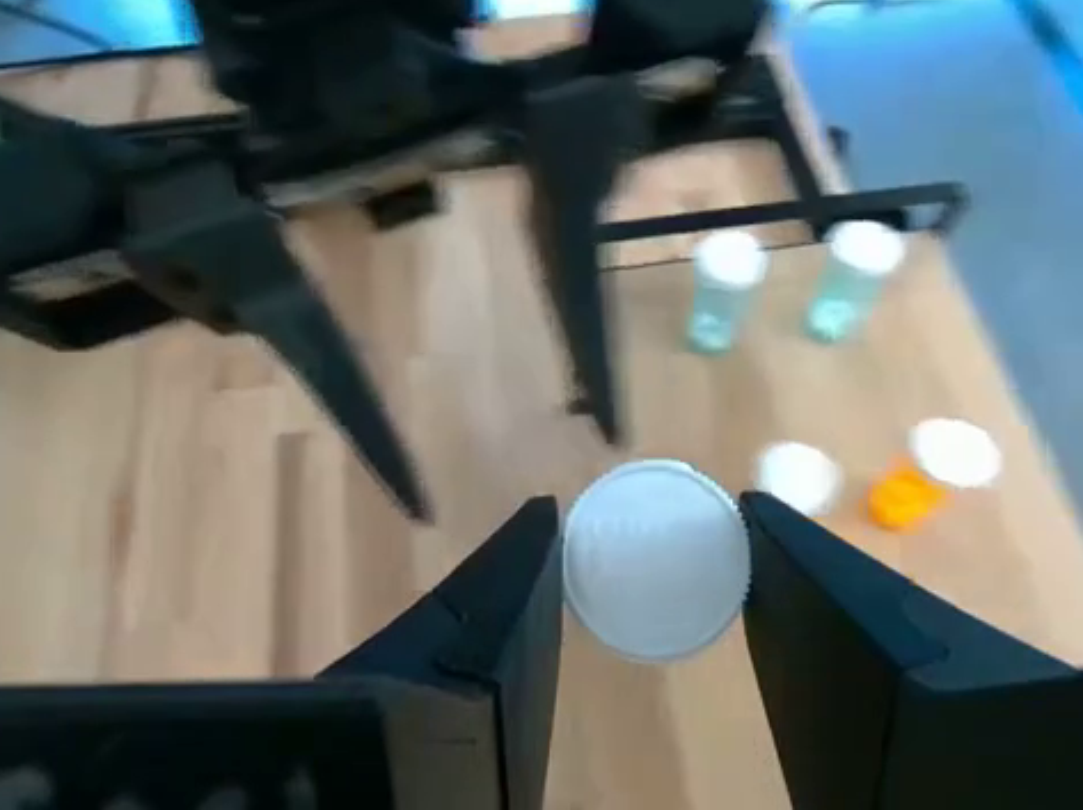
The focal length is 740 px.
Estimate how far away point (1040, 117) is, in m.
1.90
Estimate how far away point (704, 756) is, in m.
0.28
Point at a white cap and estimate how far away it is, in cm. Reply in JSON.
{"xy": [653, 522], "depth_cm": 9.8}
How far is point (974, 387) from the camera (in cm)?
35.5
